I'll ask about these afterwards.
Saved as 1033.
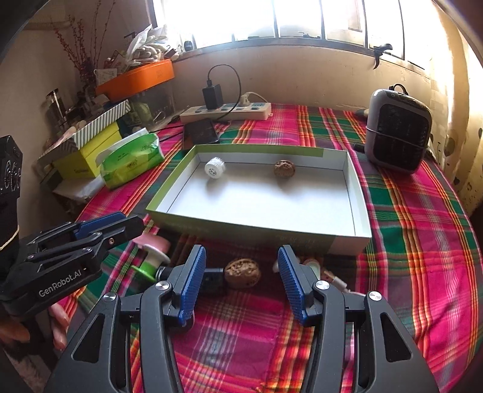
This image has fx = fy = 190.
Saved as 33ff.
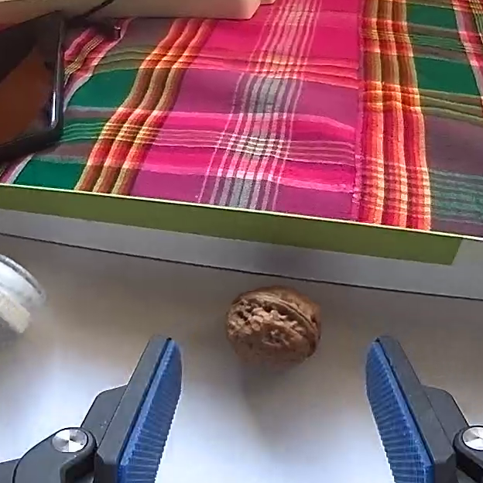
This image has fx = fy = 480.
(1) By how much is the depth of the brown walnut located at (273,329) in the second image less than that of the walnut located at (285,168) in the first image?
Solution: 10.1 centimeters
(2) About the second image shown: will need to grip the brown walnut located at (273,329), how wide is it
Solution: 2.8 centimeters
